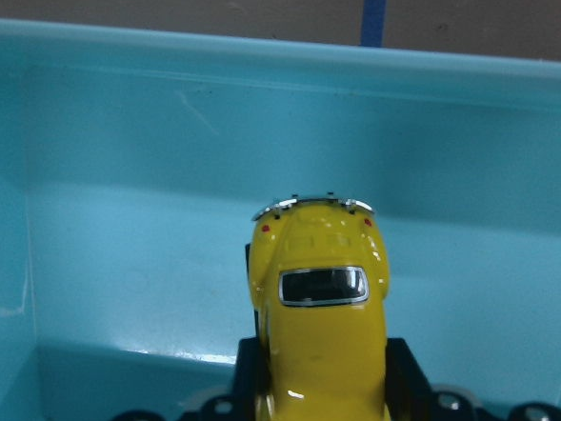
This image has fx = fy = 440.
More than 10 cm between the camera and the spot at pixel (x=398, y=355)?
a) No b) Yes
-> b
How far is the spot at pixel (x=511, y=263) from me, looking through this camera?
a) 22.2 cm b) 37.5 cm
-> a
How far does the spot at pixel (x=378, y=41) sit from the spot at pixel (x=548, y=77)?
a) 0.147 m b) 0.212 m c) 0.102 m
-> c
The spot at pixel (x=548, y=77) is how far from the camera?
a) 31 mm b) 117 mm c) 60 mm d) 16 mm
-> b
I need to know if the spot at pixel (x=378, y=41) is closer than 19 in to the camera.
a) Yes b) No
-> a
